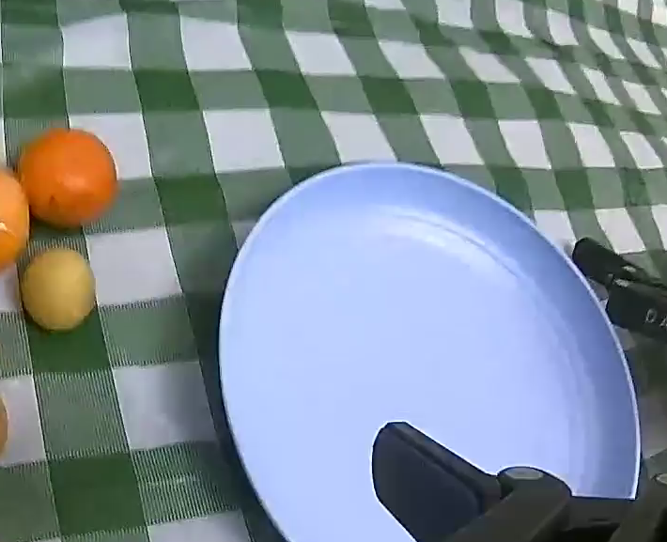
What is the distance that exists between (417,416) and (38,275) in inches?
6.22

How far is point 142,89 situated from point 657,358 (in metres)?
0.299

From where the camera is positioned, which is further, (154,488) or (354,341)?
(354,341)

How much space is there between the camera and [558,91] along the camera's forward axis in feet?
1.397

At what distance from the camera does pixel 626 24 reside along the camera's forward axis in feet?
1.709

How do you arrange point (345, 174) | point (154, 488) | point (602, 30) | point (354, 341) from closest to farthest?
point (154, 488)
point (354, 341)
point (345, 174)
point (602, 30)

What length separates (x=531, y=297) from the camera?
328 mm

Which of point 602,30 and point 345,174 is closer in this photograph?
point 345,174

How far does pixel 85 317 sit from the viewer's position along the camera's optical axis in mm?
254

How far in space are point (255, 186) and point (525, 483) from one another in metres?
0.234

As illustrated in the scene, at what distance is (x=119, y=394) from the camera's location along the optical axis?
0.794 feet

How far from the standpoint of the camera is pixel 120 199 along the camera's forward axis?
11.31 inches

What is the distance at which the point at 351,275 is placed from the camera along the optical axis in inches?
11.86

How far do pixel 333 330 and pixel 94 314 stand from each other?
0.314 feet

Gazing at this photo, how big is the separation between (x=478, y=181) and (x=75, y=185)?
20.6cm

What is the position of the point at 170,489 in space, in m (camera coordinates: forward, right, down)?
(0.230, -0.054, 0.076)

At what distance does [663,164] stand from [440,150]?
7.22 inches

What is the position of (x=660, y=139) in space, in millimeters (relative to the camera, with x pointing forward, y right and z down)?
(442, 233, -86)

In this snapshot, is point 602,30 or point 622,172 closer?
point 622,172

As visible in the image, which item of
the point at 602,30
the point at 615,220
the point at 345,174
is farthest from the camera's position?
the point at 602,30

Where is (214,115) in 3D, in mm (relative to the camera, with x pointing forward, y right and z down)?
(326, -55, -75)

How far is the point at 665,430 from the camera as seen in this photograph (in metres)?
0.320

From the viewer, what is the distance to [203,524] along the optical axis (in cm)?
22.7
